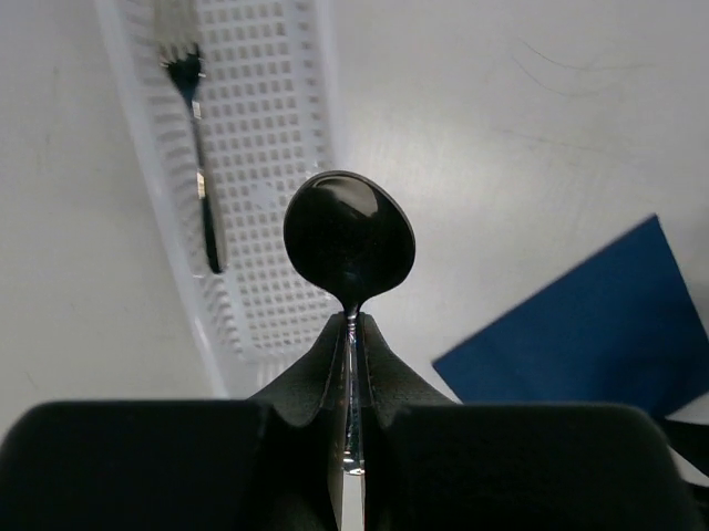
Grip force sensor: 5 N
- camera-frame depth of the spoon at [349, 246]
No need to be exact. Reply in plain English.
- Depth: 5 inches.
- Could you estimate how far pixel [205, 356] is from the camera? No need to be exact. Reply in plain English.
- About 12 inches.
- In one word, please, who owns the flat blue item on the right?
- Unknown.
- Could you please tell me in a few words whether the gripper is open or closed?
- Closed, holding a spoon.
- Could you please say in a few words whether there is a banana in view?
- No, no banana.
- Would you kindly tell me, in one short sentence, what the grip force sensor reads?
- The grip force sensor reads 5 N.
